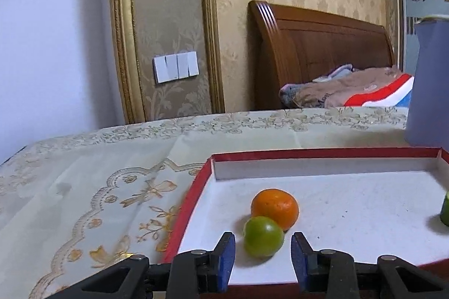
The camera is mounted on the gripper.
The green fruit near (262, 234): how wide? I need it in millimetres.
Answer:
32 mm.
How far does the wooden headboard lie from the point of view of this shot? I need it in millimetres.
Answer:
1304 mm.
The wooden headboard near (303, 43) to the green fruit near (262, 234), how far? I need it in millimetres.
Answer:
1313 mm.
